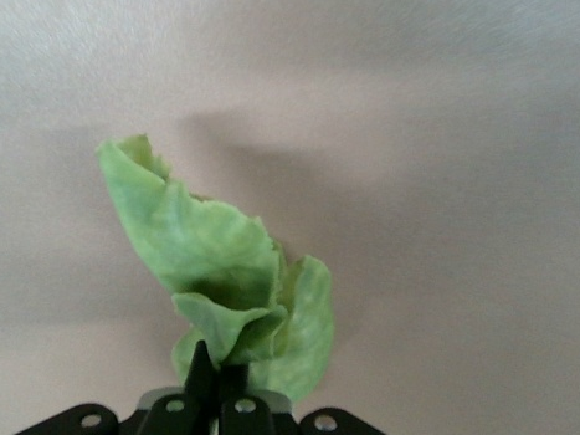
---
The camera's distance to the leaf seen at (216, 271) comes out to 6.3 in.
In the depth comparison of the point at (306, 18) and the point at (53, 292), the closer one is the point at (306, 18).
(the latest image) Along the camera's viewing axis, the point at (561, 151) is 7.9 in out.
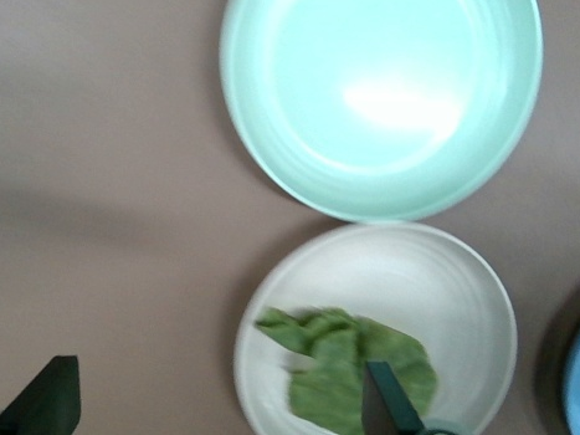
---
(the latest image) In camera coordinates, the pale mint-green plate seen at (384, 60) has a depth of 12.4 in.
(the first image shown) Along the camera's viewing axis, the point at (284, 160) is 7.6 in out.
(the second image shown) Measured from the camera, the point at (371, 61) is 12.3 in away.
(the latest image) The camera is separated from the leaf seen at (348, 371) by 13.4 in.
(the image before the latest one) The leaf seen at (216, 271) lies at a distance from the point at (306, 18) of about 3.8 in.
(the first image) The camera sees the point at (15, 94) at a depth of 7.0 in.
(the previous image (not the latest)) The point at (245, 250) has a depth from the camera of 6.3 in.
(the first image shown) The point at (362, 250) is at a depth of 8.3 in.
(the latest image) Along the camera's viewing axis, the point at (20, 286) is 12.4 in out.
